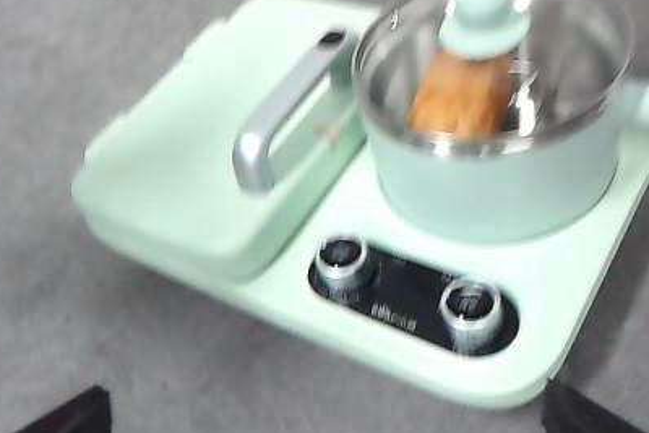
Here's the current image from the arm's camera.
What's the forward offset of the lid seen at (567, 31) from the fingertips along the tool axis? Roughly is fine. Reply in plain English.
The fingertips would come level with the lid seen at (567, 31) after a forward move of 36 centimetres.

does the tool need to go right to center on the lid seen at (567, 31)
yes

how about the lid seen at (567, 31), up or down from the gripper's centerline in the gripper cam? Reply in plain English.
For pointing at the lid seen at (567, 31), the required shift in the wrist image is up.

